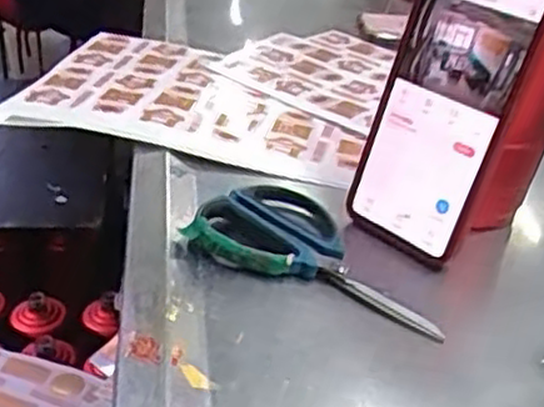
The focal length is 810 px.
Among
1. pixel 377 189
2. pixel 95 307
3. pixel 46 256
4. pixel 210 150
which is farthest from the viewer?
pixel 46 256

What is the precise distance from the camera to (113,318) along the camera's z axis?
3.462ft

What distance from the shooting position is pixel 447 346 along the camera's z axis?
0.439 m

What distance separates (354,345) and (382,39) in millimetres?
545

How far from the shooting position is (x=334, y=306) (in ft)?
1.496

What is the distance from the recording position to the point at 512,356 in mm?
436

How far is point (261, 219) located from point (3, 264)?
0.799m

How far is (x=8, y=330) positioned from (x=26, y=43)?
968 millimetres

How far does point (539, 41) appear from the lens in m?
0.467

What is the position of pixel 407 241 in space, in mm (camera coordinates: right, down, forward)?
(84, 24, 519)

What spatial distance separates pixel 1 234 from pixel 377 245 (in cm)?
81.2

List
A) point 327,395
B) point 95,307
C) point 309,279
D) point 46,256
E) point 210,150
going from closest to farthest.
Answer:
point 327,395, point 309,279, point 210,150, point 95,307, point 46,256

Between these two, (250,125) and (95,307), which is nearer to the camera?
(250,125)

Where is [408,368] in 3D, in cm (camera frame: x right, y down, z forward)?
(7.0, 8.5, 41.7)

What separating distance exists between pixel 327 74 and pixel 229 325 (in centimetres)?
40.8

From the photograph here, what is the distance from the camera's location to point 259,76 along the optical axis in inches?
29.63

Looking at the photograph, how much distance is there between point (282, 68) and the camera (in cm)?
78.8

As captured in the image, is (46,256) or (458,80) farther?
(46,256)

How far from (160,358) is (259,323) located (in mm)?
63

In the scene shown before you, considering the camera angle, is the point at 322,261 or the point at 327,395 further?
the point at 322,261

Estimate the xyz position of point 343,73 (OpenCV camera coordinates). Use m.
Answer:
(0.067, -0.125, 0.797)

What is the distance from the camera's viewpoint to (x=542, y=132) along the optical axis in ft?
1.761

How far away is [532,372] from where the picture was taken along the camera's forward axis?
0.426 metres
